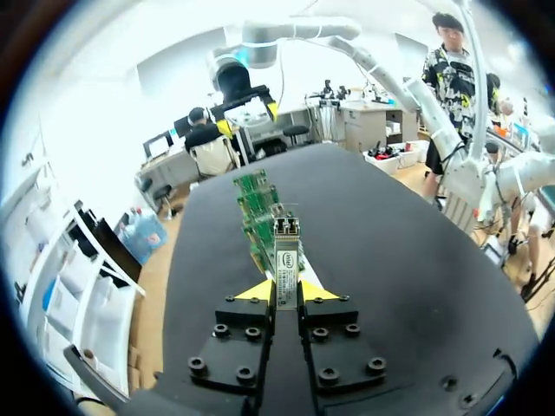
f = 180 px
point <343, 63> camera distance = 7.9 feet
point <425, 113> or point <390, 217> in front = point <390, 217>
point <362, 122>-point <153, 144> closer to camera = point <362, 122>
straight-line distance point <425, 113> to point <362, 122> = 4.5 feet
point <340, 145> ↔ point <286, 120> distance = 3.2 feet
